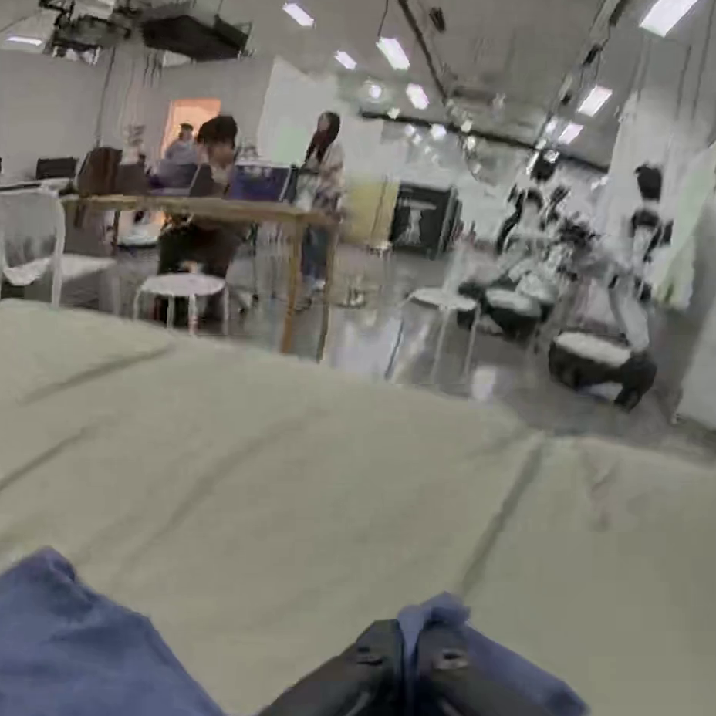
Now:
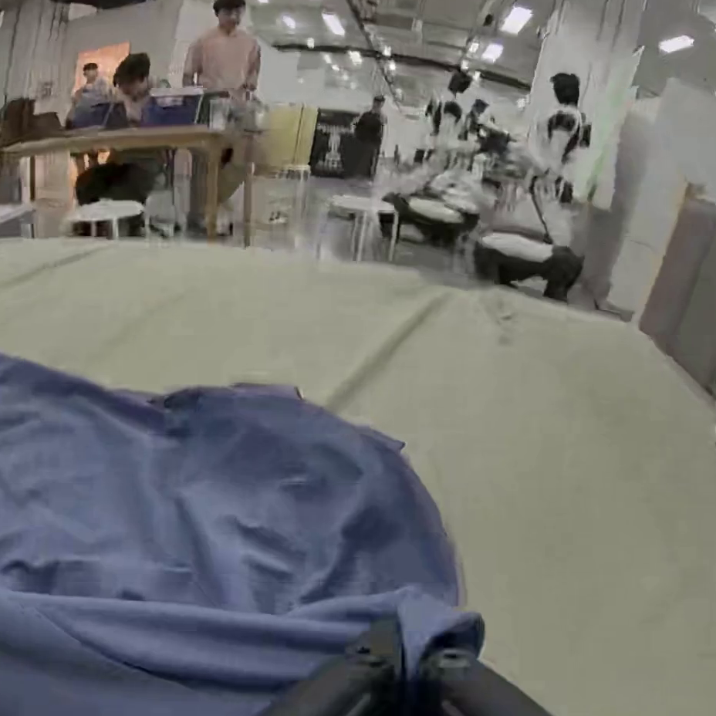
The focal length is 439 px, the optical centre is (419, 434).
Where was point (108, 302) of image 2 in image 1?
[183, 437]
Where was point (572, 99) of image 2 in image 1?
[655, 194]
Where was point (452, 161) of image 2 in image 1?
[531, 251]
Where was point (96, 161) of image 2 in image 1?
[179, 223]
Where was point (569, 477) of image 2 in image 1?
[659, 714]
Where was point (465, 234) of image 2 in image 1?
[540, 327]
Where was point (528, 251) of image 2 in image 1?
[605, 356]
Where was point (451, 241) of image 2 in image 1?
[527, 335]
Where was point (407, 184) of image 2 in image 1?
[485, 270]
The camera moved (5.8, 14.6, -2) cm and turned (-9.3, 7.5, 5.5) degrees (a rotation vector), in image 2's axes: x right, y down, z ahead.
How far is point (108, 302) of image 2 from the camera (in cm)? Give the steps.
Match in image 1: (183, 437)
Lens distortion: too large to triangulate
Depth ~ 51.6 cm
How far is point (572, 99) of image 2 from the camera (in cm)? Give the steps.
Match in image 1: (655, 194)
Lens distortion: too large to triangulate
Depth ~ 213.5 cm
